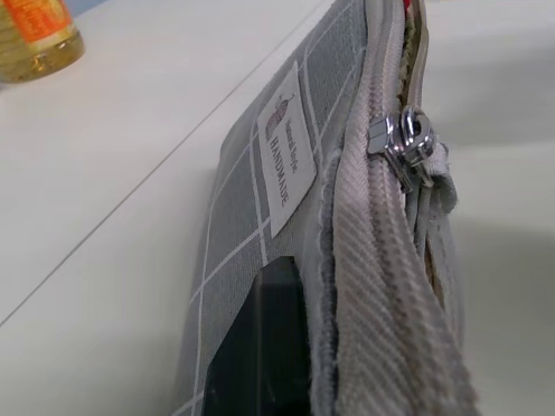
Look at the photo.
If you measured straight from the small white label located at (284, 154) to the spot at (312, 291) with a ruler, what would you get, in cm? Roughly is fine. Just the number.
7
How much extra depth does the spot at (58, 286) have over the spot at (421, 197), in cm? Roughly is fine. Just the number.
14
